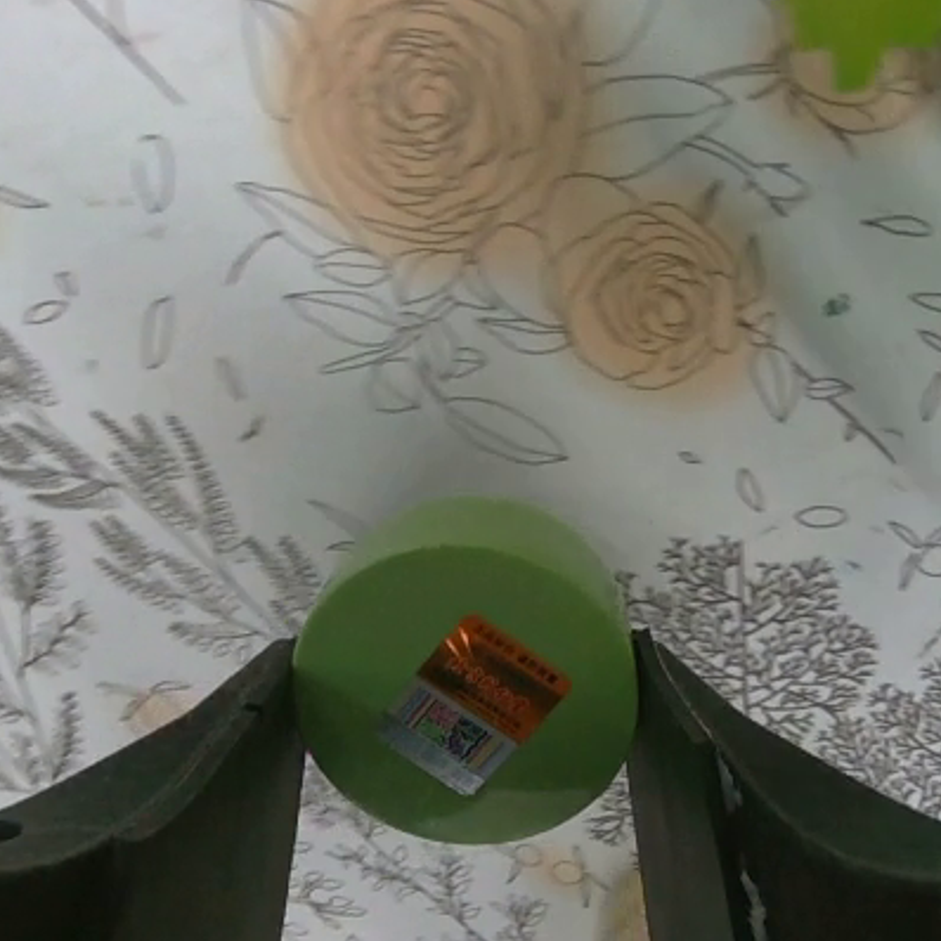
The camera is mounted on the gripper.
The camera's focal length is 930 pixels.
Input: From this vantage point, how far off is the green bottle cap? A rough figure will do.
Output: about 13 cm
